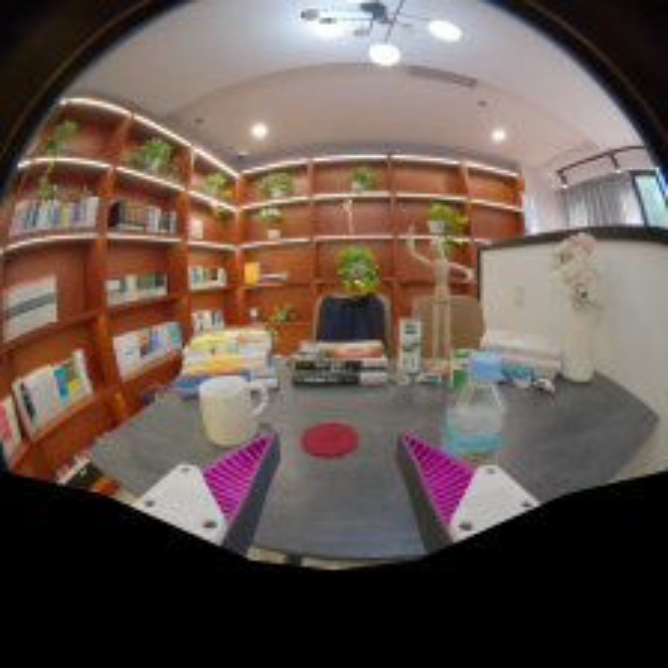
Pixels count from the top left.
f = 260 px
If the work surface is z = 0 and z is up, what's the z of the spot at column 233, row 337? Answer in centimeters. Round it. about 10 centimeters
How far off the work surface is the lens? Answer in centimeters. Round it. about 24 centimeters
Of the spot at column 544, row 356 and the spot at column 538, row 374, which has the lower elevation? the spot at column 538, row 374
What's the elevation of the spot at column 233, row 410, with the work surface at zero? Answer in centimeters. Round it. about 6 centimeters
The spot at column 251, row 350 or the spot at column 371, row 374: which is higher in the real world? the spot at column 251, row 350
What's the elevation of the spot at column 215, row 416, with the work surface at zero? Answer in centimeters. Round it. about 5 centimeters
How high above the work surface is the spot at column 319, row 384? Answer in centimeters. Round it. about 0 centimeters
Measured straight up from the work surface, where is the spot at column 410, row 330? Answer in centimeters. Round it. about 11 centimeters
